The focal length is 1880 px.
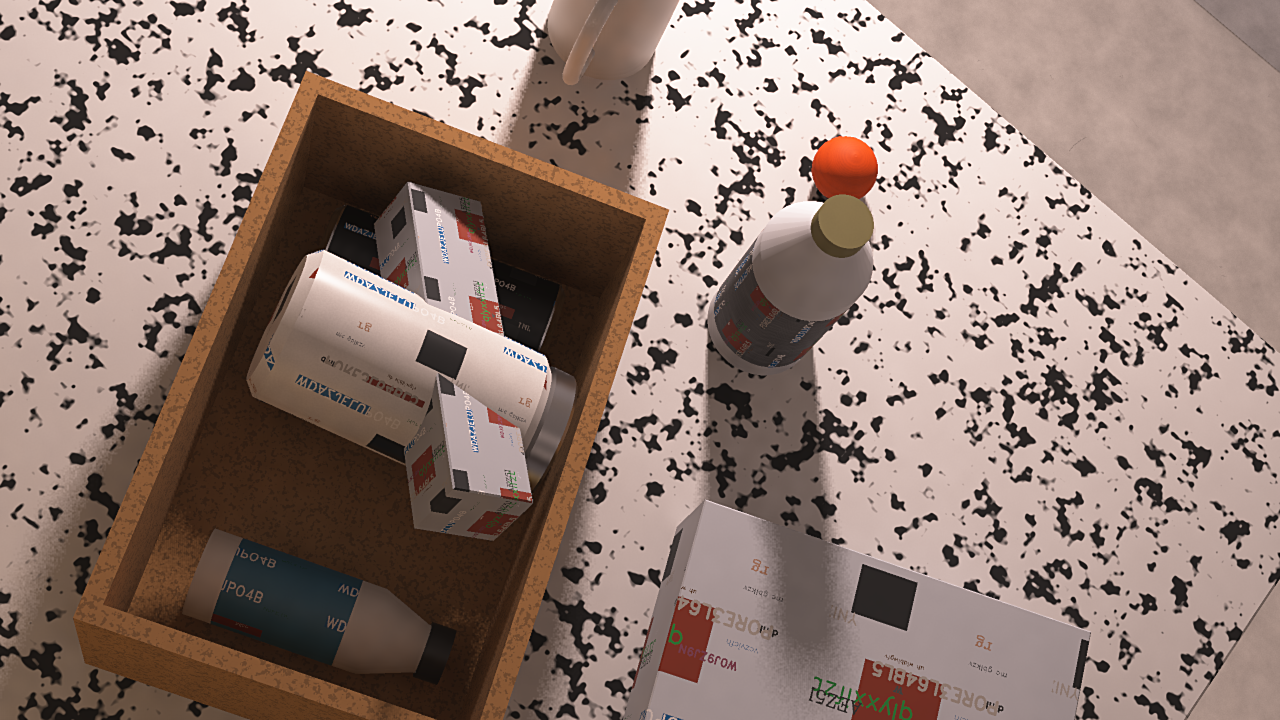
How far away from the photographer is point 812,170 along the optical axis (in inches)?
44.40

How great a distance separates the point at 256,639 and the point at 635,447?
239 mm

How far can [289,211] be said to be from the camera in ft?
3.40

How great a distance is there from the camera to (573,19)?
43.01 inches

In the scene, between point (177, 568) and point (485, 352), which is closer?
point (485, 352)

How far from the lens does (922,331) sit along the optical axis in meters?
1.13

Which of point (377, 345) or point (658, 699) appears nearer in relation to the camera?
point (377, 345)

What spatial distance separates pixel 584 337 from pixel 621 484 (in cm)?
8.8

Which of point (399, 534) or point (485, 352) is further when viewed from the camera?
point (399, 534)

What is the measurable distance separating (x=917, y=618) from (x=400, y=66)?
0.44 m

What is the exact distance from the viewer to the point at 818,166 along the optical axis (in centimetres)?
112.0

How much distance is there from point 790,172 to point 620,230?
18.4cm

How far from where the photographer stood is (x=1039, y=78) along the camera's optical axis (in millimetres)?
2202

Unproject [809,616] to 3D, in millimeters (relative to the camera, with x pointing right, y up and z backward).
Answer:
(89, -135, -989)

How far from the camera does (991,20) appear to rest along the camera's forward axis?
2.21 meters

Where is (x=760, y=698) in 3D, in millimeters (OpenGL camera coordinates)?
(62, -175, -968)

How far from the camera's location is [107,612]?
85.2cm
